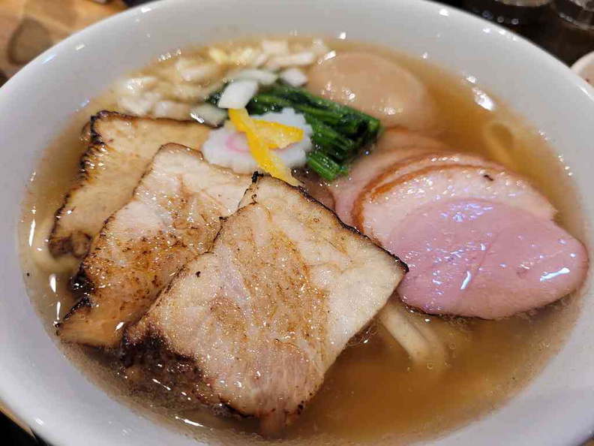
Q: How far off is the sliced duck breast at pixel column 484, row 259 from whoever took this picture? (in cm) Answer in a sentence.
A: The range from the camera to the sliced duck breast at pixel column 484, row 259 is 23.1 cm.
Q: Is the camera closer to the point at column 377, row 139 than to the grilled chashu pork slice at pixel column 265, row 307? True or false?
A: False
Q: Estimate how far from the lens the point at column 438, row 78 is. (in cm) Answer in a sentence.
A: Measured from the camera, the point at column 438, row 78 is 30.2 cm away.
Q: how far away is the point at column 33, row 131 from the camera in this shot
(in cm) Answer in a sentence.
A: Along the camera's viewing axis, the point at column 33, row 131 is 24.3 cm out.
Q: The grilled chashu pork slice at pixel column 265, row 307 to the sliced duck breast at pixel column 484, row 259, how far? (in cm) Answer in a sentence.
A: The distance separating the grilled chashu pork slice at pixel column 265, row 307 and the sliced duck breast at pixel column 484, row 259 is roughly 7.4 cm.
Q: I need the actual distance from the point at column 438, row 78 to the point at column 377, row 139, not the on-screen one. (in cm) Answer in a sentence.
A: The 3D distance between the point at column 438, row 78 and the point at column 377, row 139 comes to 4.6 cm.
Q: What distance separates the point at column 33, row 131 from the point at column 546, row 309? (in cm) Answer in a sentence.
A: The estimated distance from the point at column 546, row 309 to the point at column 33, row 131 is 17.7 cm.
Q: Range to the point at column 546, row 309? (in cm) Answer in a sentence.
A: Judging by eye, the point at column 546, row 309 is 23.1 cm from the camera.
